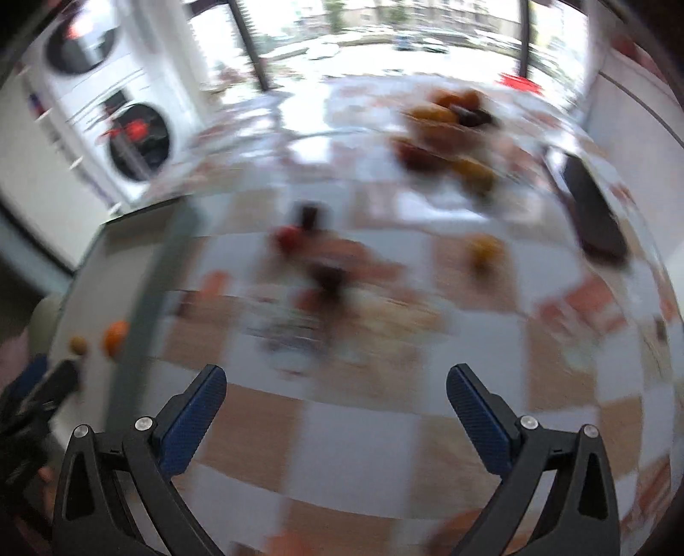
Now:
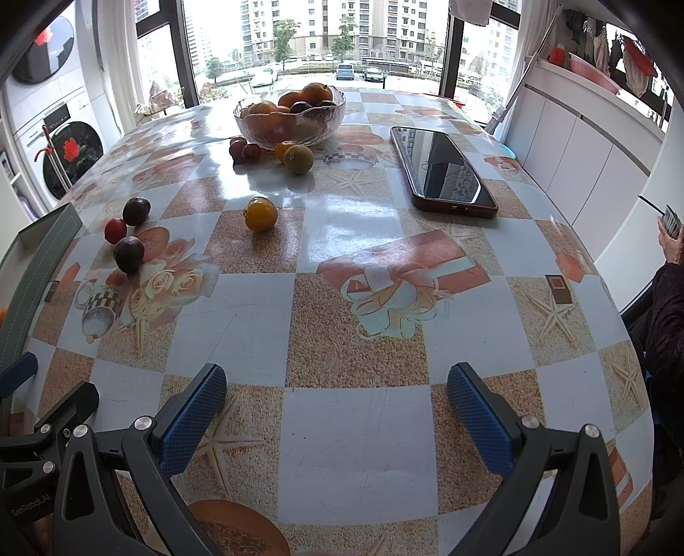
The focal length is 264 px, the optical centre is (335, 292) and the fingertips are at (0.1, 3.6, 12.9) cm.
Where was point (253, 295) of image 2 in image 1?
[493, 334]
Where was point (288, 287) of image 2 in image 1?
[519, 328]
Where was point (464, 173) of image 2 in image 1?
[606, 212]
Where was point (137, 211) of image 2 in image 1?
[312, 216]
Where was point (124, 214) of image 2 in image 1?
[300, 220]
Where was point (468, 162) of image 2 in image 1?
[604, 196]
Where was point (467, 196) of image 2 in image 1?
[615, 241]
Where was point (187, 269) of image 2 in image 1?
[414, 300]
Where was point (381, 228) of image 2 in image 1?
[565, 267]
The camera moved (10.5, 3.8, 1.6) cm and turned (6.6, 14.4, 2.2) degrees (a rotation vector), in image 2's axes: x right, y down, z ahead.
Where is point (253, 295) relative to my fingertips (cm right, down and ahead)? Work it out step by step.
Same point in image 1: (493, 334)
Lens distortion: too large to triangulate
Depth ≈ 13.9 cm
Right of the camera ≈ -4.5 cm
Down from the camera ≈ 0.2 cm
From the fingertips = (right, down, depth) − fingertips = (-4.5, 0.2, 13.9) − (0.1, 3.6, 12.9) = (-4.6, -3.4, 1.0) cm
Between the fingers? no
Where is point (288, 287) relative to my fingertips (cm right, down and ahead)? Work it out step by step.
Same point in image 1: (519, 328)
Lens distortion: too large to triangulate
Depth ≈ 14.1 cm
Right of the camera = (x − centre x) × depth ÷ focal length = (288 − 335) × 14.1 ÷ 264 = -2.5 cm
Down from the camera = (y − centre y) × depth ÷ focal length = (287 − 292) × 14.1 ÷ 264 = -0.3 cm
From the fingertips = (right, down, depth) − fingertips = (-2.5, -0.3, 14.1) − (0.1, 3.6, 12.9) = (-2.6, -3.9, 1.2) cm
Between the fingers? no
